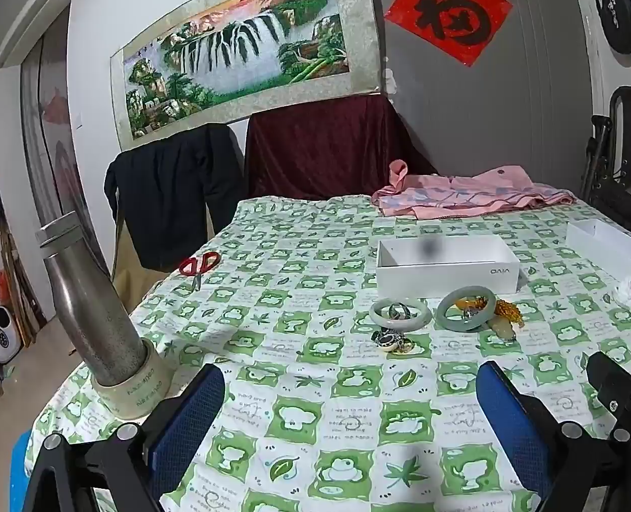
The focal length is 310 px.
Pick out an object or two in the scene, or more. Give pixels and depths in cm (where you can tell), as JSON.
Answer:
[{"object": "white open box", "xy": [446, 265]}, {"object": "table", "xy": [300, 439], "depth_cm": 21.7}]

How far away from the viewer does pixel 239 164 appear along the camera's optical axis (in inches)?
41.22

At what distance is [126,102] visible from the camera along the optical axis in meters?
1.106

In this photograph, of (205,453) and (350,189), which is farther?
(350,189)

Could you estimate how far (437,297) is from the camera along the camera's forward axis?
364 millimetres

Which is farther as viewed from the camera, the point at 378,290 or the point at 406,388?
the point at 378,290

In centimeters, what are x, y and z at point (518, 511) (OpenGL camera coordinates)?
(12.5, -16.4, -11.5)

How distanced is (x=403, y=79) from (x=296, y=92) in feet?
1.156

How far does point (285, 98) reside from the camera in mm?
955

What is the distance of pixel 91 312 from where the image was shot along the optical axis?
23.1cm

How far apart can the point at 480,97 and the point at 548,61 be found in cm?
31.0

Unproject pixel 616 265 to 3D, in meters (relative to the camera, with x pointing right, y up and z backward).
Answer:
(0.441, -0.004, -0.298)

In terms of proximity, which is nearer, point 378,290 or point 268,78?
point 378,290

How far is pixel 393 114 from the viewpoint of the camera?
0.811 metres

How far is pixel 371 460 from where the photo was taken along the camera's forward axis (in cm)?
18.8

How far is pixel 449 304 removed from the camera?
0.341m

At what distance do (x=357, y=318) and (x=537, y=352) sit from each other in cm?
20.7

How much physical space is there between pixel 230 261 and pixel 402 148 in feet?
1.937
